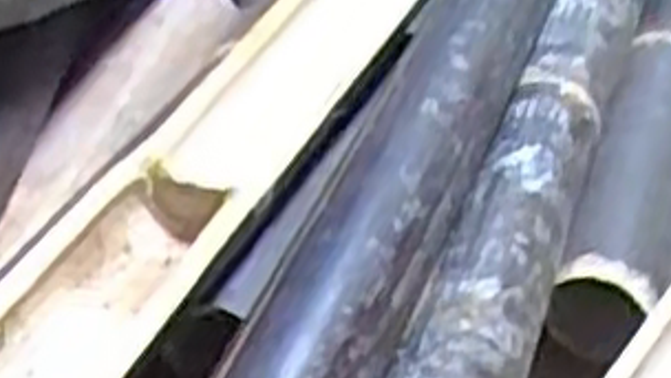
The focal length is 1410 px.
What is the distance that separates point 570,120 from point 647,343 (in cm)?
13.4

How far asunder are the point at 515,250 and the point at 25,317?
0.223 m

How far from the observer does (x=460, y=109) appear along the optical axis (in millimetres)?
703

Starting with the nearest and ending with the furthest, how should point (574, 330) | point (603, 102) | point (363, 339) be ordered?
point (363, 339), point (574, 330), point (603, 102)

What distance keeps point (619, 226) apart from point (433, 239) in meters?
0.153

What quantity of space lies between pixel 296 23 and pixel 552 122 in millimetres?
154

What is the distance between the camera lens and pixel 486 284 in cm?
64.4

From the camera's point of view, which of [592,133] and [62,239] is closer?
[62,239]

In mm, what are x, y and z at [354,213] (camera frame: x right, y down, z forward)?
(8, 11, 632)

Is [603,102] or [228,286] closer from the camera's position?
[228,286]

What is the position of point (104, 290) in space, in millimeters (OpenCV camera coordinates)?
(-102, 45, 638)

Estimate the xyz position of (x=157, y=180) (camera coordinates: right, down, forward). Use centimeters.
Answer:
(-8.1, -0.4, 65.6)

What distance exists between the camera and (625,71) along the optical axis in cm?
82.8

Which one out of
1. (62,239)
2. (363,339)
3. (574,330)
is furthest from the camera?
(574,330)

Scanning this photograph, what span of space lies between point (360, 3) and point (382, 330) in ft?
0.907

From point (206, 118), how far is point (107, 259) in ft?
0.347

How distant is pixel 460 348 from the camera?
609mm

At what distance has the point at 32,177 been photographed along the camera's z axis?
2.400 feet

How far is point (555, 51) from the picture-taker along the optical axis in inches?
31.25

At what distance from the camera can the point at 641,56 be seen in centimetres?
85.1

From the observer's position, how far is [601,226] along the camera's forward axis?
2.440 feet

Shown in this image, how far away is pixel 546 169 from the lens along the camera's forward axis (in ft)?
2.372
